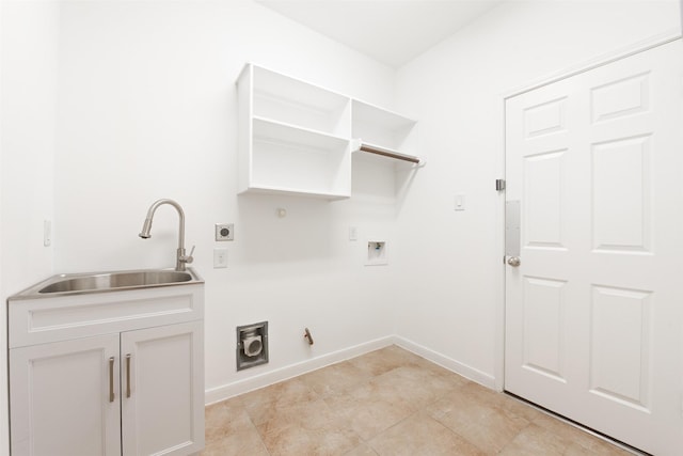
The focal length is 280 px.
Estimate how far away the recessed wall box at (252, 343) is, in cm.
194.8
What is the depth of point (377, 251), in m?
2.64
